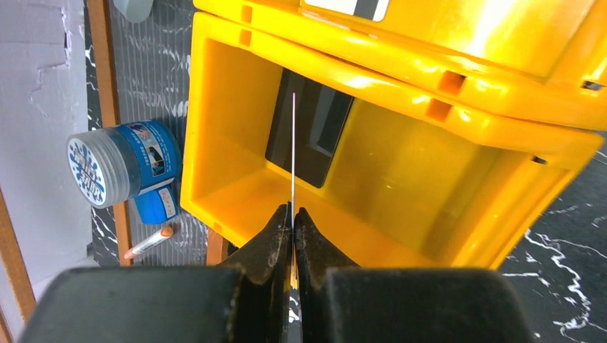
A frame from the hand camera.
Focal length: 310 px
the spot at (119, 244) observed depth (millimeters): 407
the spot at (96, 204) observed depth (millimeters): 259
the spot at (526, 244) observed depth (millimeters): 173
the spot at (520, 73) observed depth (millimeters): 148
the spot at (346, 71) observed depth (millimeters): 116
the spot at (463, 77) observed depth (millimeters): 98
